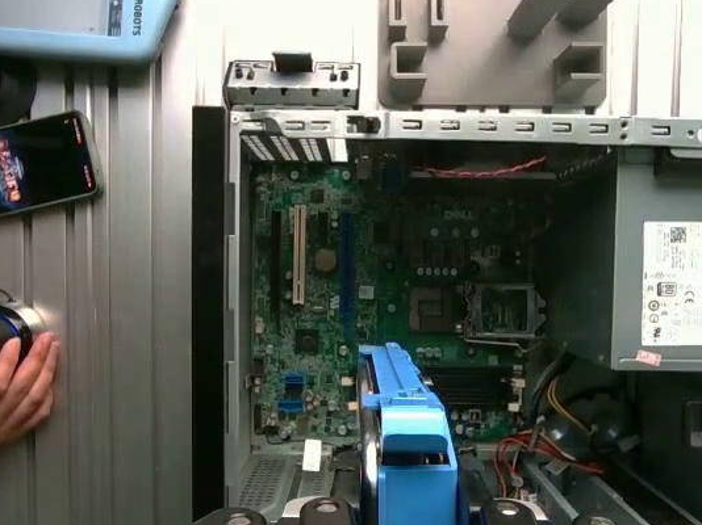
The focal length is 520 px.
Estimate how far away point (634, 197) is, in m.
0.319
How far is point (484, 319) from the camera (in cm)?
45.8
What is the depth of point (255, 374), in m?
0.454
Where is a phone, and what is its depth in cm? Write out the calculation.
Position in the image: (17, 164)
Edges: (6, 128), (25, 210)
Apparent size = sqrt((25 - 6)^2 + (210 - 128)^2) = 84 px
Actual size: about 7.4 cm
Distance = focal length * actual size / apparent size = 520 * 7.4 / 84 = 45.8 cm
